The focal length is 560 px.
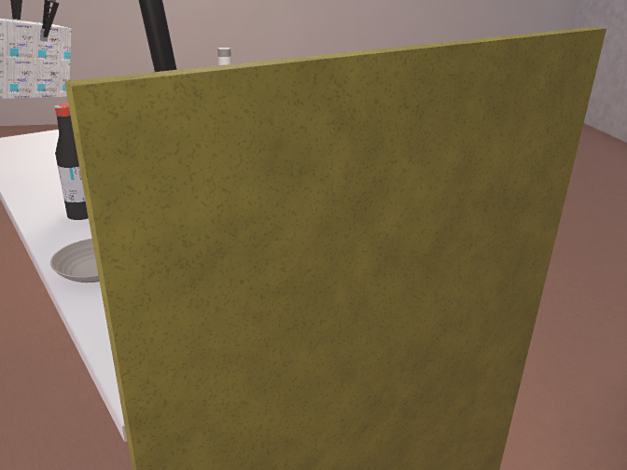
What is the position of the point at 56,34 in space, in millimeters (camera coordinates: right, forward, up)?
(-597, 1300, 467)

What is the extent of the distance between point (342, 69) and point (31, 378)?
1.57 meters

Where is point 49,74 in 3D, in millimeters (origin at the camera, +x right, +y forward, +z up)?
(-620, 1315, 379)

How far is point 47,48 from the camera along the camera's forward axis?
128.7 centimetres

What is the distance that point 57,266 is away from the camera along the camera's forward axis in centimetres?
95.1

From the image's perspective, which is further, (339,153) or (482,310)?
(482,310)

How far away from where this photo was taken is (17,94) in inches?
49.14

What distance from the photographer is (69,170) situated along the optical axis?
111.3cm

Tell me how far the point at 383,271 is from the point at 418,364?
206 millimetres

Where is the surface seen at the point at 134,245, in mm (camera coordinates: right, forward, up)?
(-158, 495, -10)

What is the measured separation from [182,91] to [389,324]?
1.422 ft

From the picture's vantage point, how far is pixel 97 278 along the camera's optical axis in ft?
2.99

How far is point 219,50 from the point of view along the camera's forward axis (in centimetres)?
129.2

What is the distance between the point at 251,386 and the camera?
65.1 centimetres

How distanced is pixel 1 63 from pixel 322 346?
0.98 metres

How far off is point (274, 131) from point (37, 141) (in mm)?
1345

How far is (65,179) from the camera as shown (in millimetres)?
1123

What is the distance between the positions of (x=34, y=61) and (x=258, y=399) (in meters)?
1.01

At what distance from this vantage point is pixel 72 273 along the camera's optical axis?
3.156 feet
